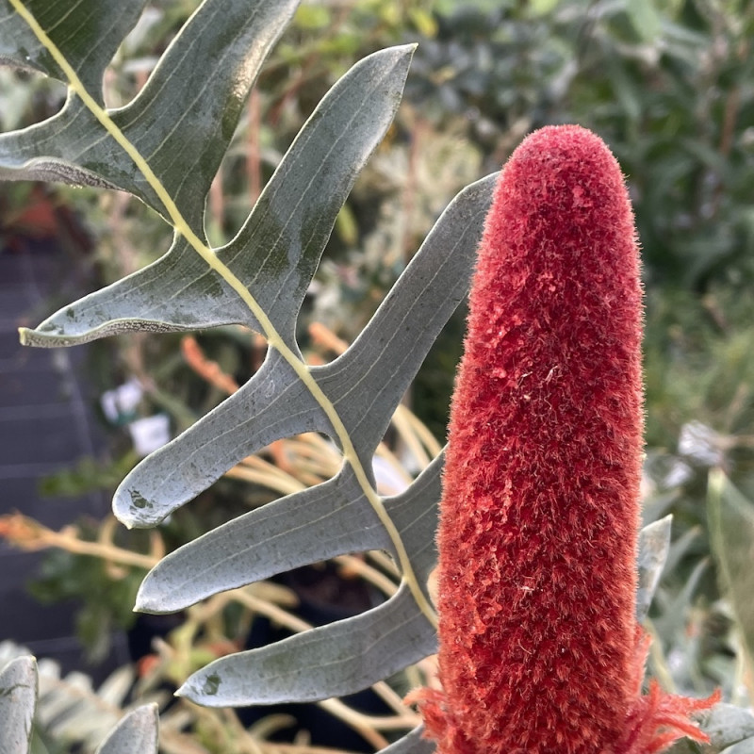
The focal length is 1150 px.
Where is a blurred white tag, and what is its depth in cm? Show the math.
Location: (122, 401)
Opposite edges: (106, 417), (139, 382)
Size in the image = √((139 - 106)² + (417 - 382)²) = 48 px
True size ≈ 2.6 cm
Depth = focal length × true size / size in the image = 1150 × 2.6 / 48 = 62.3 cm
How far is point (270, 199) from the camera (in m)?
0.265
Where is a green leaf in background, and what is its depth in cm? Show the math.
Location: (264, 233)
Opposite edges: (29, 343), (411, 55)
Size in the image = √((411 - 29)² + (343 - 55)²) = 478 px
True size ≈ 10.9 cm
Depth = focal length × true size / size in the image = 1150 × 10.9 / 478 = 26.2 cm
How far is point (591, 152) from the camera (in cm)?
24.1
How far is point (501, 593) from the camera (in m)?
0.252
